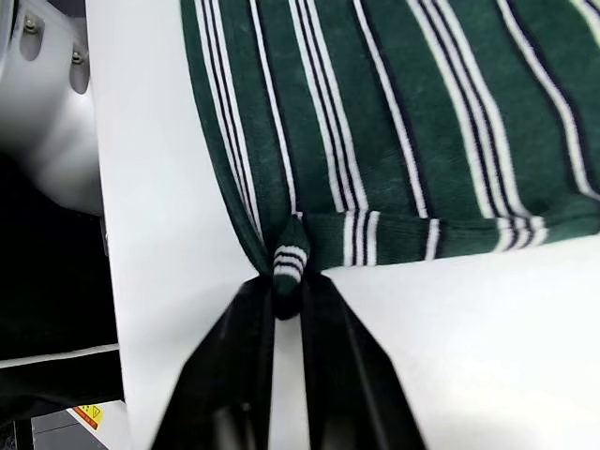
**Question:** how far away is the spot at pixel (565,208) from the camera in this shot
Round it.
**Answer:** 9 cm

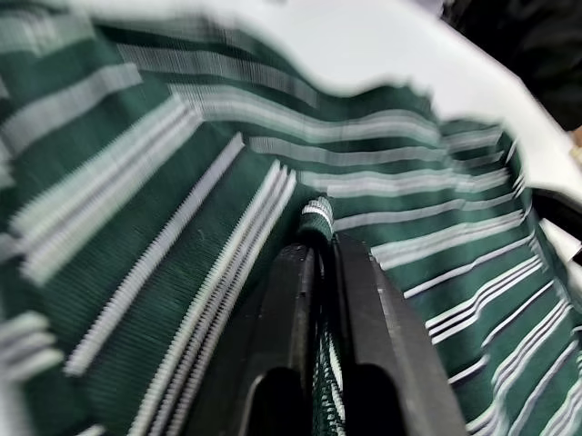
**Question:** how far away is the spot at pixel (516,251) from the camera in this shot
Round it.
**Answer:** 18 cm

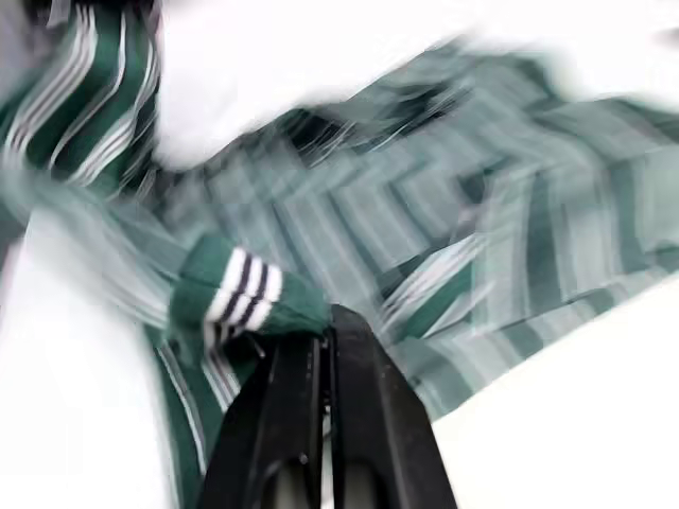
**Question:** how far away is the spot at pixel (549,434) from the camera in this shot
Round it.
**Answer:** 14 cm

